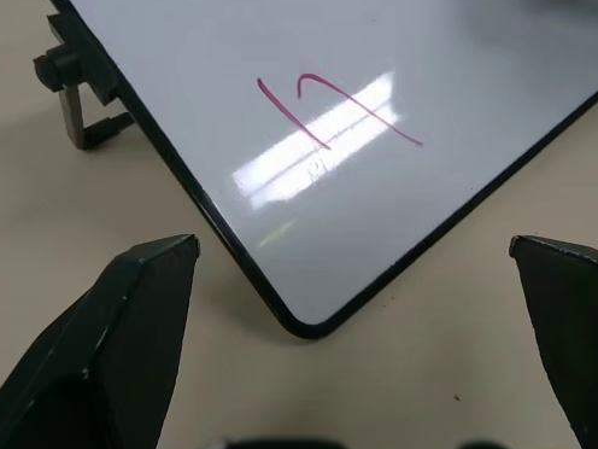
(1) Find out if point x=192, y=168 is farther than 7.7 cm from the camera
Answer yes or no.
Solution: yes
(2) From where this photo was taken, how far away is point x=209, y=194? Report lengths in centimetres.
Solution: around 15.1 cm
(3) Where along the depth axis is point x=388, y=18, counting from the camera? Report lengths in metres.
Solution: around 0.192 m
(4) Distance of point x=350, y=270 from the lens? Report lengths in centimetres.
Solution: around 15.9 cm
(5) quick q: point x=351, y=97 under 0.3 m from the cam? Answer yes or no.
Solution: yes
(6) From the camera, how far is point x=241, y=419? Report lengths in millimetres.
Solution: around 140 mm
